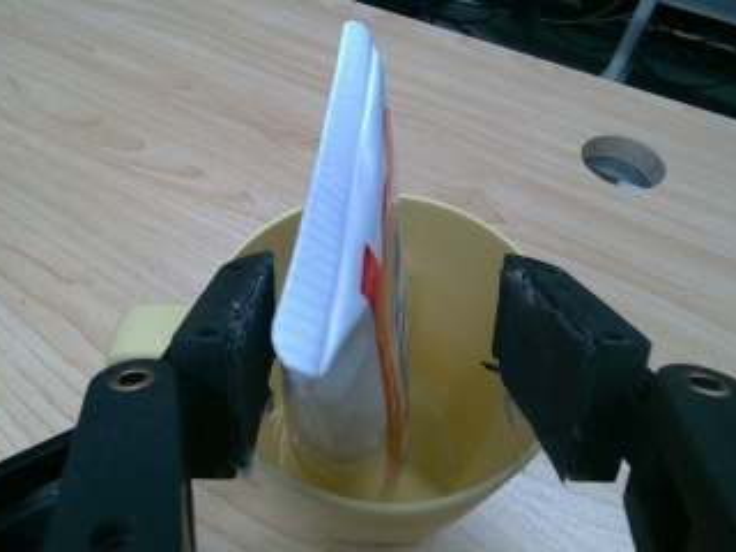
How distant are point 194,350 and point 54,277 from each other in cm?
22.0

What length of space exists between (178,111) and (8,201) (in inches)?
4.61

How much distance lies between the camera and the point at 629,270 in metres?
0.263

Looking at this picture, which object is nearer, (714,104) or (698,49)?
(714,104)

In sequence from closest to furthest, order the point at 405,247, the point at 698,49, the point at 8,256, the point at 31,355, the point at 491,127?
the point at 405,247 → the point at 31,355 → the point at 8,256 → the point at 491,127 → the point at 698,49

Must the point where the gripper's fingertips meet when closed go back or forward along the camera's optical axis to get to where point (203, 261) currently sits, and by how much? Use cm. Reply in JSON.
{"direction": "forward", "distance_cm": 14.2}

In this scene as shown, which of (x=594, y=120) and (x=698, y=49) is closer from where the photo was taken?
(x=594, y=120)

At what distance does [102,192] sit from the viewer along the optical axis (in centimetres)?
28.1

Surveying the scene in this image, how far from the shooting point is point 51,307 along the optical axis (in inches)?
9.20

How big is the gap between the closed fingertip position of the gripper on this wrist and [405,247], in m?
0.048

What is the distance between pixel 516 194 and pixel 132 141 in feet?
0.782

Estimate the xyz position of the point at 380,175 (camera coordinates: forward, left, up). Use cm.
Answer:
(7.1, -0.2, 1.4)

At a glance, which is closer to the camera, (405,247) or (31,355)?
(405,247)

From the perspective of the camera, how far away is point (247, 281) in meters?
0.089

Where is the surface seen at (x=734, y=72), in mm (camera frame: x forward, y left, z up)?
(1625, -1161, 646)

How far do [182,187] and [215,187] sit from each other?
0.74 inches

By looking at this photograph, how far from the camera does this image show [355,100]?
73mm

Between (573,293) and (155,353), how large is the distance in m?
0.087

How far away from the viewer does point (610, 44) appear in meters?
1.675

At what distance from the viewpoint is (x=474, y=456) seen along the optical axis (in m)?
0.172

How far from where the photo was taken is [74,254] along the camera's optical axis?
254mm

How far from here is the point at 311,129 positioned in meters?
0.323

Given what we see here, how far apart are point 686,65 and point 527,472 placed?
188.8 centimetres

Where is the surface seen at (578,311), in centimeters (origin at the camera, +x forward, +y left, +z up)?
(8.1, -3.4, -0.6)

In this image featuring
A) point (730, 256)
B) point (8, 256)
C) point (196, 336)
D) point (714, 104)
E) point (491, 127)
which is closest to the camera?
point (196, 336)

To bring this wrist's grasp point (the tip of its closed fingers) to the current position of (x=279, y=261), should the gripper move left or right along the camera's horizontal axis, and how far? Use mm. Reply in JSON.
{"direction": "left", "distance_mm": 28}

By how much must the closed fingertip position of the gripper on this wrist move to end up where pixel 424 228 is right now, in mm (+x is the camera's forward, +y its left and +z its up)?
(38, -13, 21)
